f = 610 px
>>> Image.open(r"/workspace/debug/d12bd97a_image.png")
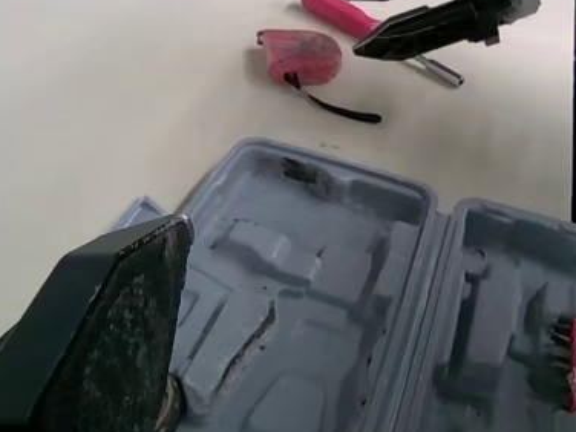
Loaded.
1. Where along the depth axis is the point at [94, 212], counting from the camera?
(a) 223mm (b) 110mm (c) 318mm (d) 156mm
c
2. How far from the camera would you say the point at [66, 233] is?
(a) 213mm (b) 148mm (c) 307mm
c
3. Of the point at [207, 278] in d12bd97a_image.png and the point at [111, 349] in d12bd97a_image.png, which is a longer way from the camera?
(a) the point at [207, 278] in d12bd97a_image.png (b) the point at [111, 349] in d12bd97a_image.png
a
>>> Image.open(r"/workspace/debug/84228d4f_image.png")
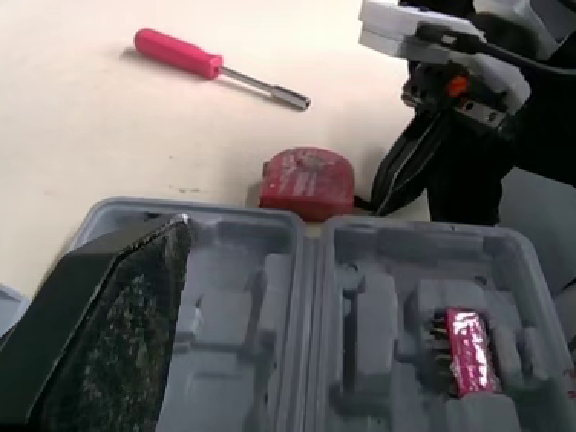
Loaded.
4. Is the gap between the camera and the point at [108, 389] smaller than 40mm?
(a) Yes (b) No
b
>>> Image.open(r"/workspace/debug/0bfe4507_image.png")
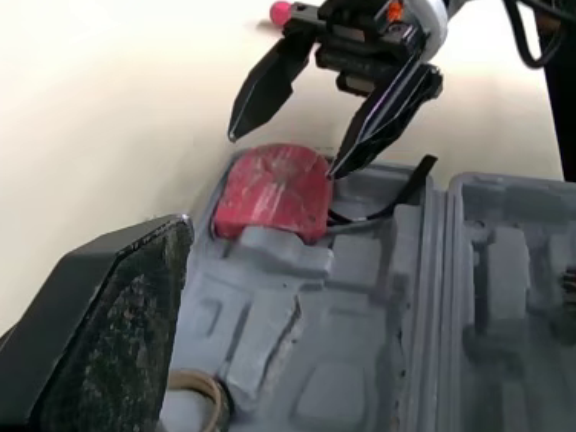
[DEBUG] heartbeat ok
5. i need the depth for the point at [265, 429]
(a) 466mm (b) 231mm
b
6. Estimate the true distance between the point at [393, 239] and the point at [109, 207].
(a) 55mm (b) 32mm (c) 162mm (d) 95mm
c
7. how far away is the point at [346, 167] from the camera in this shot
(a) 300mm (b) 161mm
a
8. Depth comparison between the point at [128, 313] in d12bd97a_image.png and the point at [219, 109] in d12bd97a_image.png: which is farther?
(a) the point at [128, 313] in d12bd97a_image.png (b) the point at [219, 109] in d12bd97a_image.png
b
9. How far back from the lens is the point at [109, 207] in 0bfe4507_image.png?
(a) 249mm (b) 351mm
b
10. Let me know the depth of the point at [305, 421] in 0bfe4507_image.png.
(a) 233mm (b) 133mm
a
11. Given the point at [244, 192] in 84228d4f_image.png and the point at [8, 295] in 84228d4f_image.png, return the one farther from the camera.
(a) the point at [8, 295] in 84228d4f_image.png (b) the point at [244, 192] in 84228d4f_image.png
b
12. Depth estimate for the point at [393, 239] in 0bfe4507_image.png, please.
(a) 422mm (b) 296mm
b
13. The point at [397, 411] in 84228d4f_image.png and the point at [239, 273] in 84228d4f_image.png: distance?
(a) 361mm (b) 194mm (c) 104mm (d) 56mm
c
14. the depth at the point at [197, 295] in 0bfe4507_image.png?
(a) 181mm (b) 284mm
b
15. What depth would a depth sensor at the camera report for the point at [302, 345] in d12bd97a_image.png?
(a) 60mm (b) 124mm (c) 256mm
c
